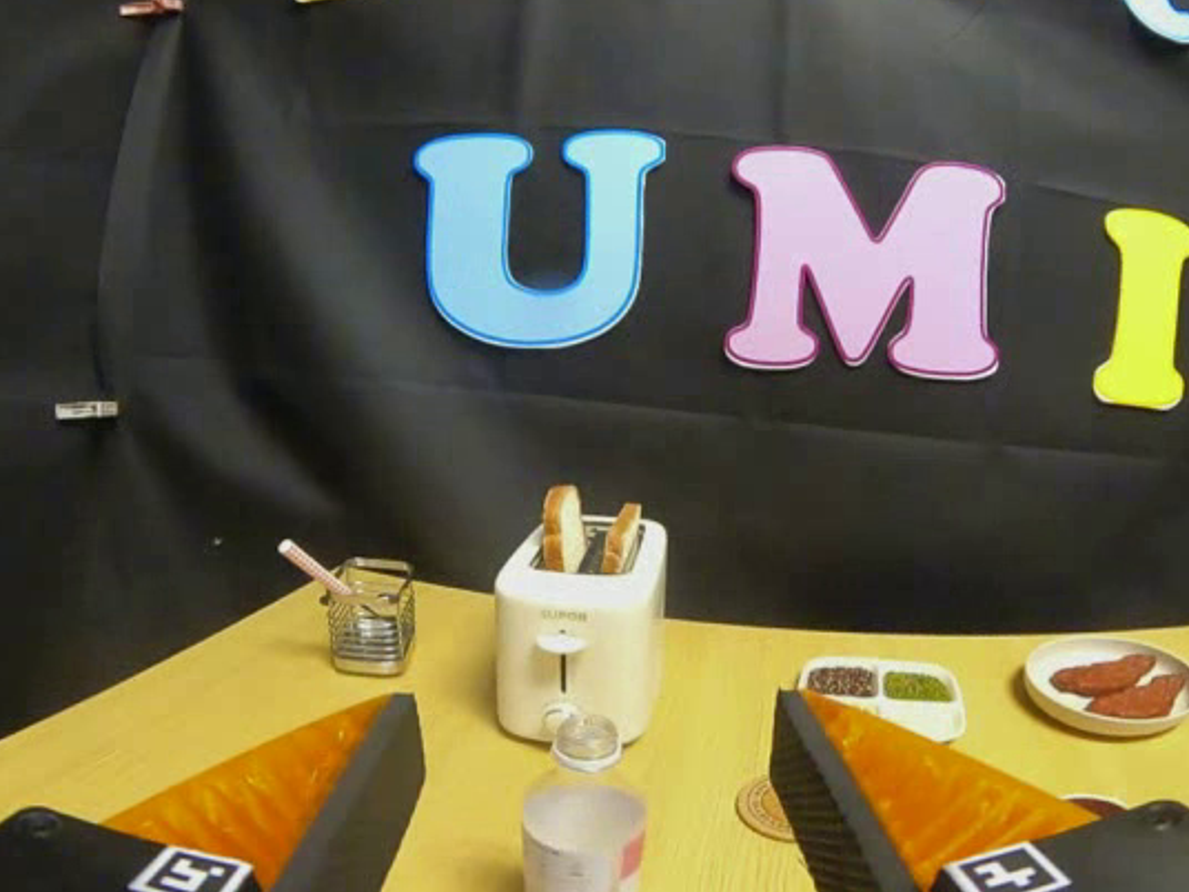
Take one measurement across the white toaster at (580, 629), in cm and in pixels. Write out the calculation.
Physical span ~ 11.8 cm
Endpoints: (499, 627), (660, 631)
Apparent span = sqrt((660 - 499)**2 + (631 - 627)**2) = 161 px
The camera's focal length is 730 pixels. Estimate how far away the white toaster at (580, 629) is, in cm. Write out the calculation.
Depth = focal length * physical span / apparent span = 730 * 11.8 / 161 = 53.5 cm
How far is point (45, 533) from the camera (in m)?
0.769
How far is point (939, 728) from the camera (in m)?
0.517
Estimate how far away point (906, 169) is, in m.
0.812
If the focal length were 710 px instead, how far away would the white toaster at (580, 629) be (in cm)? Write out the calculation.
Depth = focal length * physical span / apparent span = 710 * 11.8 / 161 = 52.0 cm
